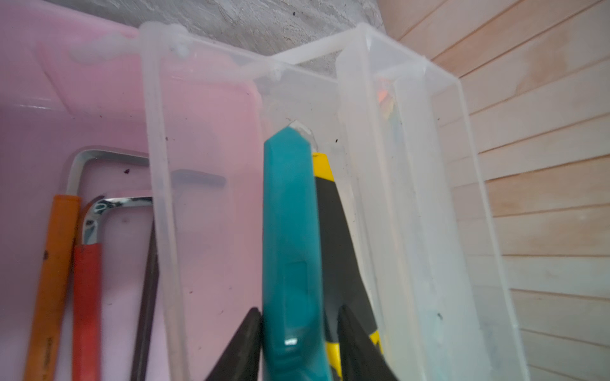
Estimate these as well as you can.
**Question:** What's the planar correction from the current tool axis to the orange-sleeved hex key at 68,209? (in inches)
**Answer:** It's 5.1 in left and 1.1 in up.

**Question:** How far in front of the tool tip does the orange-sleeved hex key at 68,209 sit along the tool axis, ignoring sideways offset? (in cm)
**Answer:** 4.6 cm.

